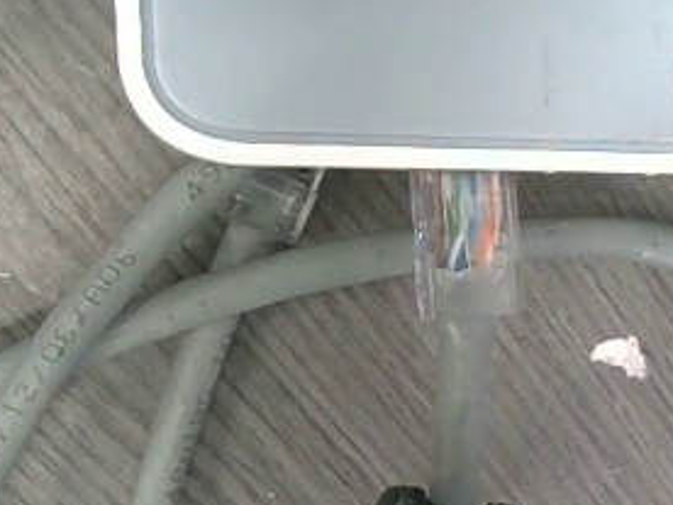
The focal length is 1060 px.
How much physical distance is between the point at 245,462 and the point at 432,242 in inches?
2.14

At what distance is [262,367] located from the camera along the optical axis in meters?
0.160

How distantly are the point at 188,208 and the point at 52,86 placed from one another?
23 millimetres

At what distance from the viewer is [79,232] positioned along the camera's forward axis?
15.4 centimetres

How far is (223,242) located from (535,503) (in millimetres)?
66

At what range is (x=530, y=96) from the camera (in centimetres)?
11.7

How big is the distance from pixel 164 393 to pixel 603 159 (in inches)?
2.93

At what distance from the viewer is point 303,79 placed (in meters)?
0.115

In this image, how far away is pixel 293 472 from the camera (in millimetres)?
163

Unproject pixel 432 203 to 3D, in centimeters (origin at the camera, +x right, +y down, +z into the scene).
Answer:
(1.2, -0.6, 12.6)

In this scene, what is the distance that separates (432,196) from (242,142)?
0.084ft

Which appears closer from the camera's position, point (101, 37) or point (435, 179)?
point (435, 179)

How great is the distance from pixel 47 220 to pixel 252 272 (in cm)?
3.1

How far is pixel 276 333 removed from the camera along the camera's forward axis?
6.25 inches

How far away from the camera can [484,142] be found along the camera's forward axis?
11.7cm

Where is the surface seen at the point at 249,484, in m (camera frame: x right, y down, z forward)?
(-0.013, 0.036, 0.163)

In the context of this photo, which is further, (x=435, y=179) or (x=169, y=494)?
(x=169, y=494)

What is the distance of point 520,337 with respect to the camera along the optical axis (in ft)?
0.533

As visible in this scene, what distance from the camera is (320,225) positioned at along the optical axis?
0.157 m

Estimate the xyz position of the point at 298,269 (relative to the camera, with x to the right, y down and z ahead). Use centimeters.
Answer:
(-0.5, 0.3, 14.4)
